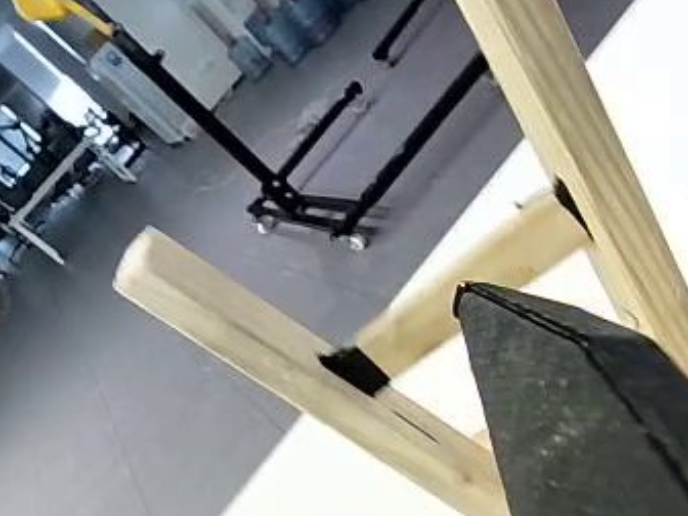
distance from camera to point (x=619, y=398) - 6.7 centimetres.
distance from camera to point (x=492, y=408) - 9.5 centimetres.
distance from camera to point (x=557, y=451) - 7.7 centimetres.
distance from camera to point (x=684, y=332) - 23.5 centimetres.
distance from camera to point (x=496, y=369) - 9.4 centimetres.
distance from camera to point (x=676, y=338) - 23.4 centimetres.
